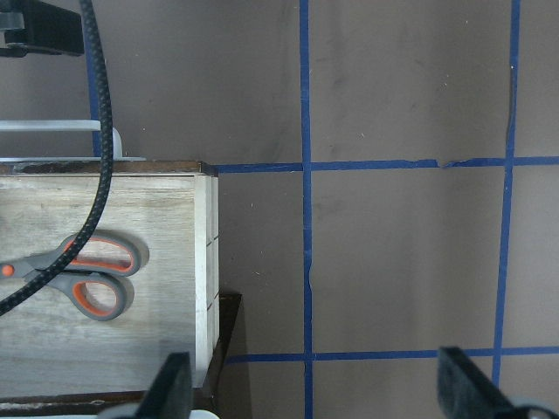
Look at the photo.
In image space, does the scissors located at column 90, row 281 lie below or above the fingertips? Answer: above
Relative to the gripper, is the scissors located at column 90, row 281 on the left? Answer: yes
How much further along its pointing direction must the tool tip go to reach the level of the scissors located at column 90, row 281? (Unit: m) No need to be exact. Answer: about 0.20m
